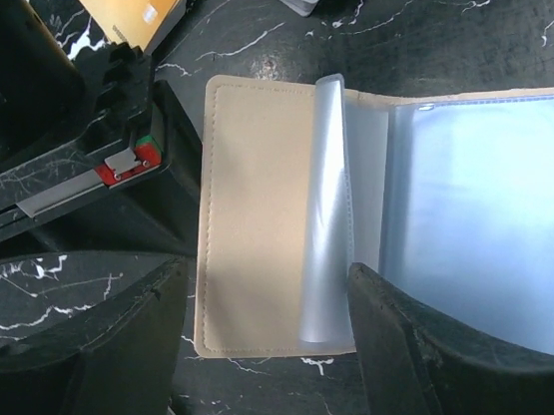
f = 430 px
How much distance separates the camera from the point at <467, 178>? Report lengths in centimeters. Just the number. 15.4
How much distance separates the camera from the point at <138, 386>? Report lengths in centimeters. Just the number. 9.5
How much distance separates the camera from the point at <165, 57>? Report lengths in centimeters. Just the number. 24.5
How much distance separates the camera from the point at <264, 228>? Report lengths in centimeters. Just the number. 15.9
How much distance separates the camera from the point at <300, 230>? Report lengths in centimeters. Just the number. 15.9
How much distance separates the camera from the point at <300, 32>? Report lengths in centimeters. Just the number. 20.3
